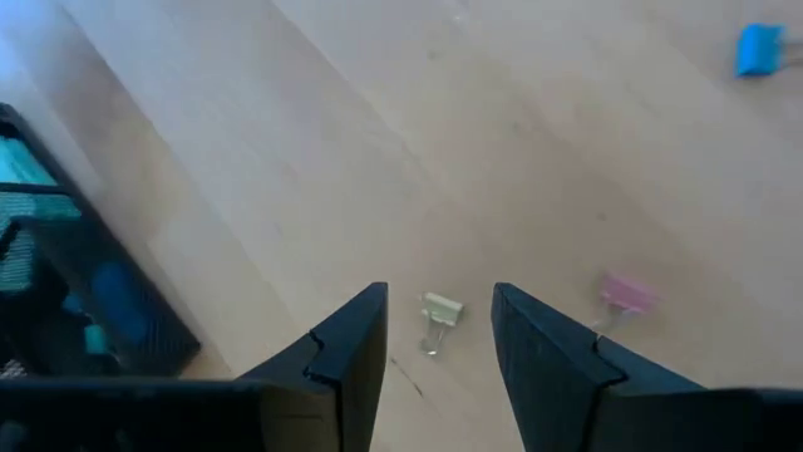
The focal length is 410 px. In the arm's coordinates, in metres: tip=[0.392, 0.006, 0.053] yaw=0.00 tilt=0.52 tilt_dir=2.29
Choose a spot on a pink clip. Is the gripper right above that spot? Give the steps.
Pink clip: at (624, 295)
Where the gripper would land: (480, 283)
Error right in the picture: about 0.052 m
Error up in the picture: about -0.004 m
Picture right, in the arm's axes = (cos(yaw), sin(yaw)) = (cos(0.00), sin(0.00)) = (1.000, 0.000)
Picture up, in the arm's axes = (-sin(yaw), cos(yaw)) = (0.000, 1.000)
Move = error right * picture right + error up * picture up = 0.052 * (1.000, 0.000) + (-0.004) * (0.000, 1.000) = (0.052, -0.004) m
New position = tip + move = (0.392, 0.006) + (0.052, -0.004) = (0.444, 0.002) m
Distance to move = sqrt(0.052^2 + (-0.004)^2) = 0.052 m
Lined up (within 0.02 m)? 0.052 >= 0.02, so no
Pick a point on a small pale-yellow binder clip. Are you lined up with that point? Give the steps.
Small pale-yellow binder clip: at (438, 312)
Where the gripper would land: (480, 283)
Error right in the picture: about -0.018 m
Error up in the picture: about -0.013 m
Picture right, in the arm's axes = (cos(yaw), sin(yaw)) = (cos(0.00), sin(0.00)) = (1.000, 0.000)
Picture up, in the arm's axes = (-sin(yaw), cos(yaw)) = (0.000, 1.000)
Move = error right * picture right + error up * picture up = -0.018 * (1.000, 0.000) + (-0.013) * (0.000, 1.000) = (-0.018, -0.013) m
New position = tip + move = (0.392, 0.006) + (-0.018, -0.013) = (0.374, -0.007) m
Distance to move = sqrt((-0.018)^2 + (-0.013)^2) = 0.022 m
Lined up (within 0.02 m)? 0.022 >= 0.02, so no
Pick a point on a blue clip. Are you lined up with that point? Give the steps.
Blue clip: at (757, 50)
Where the gripper would land: (480, 283)
Error right in the picture: about 0.092 m
Error up in the picture: about 0.078 m
Picture right, in the arm's axes = (cos(yaw), sin(yaw)) = (cos(0.00), sin(0.00)) = (1.000, 0.000)
Picture up, in the arm's axes = (-sin(yaw), cos(yaw)) = (0.000, 1.000)
Move = error right * picture right + error up * picture up = 0.092 * (1.000, 0.000) + 0.078 * (0.000, 1.000) = (0.092, 0.078) m
New position = tip + move = (0.392, 0.006) + (0.092, 0.078) = (0.484, 0.084) m
Distance to move = sqrt(0.092^2 + 0.078^2) = 0.121 m
Lined up (within 0.02 m)? 0.121 >= 0.02, so no
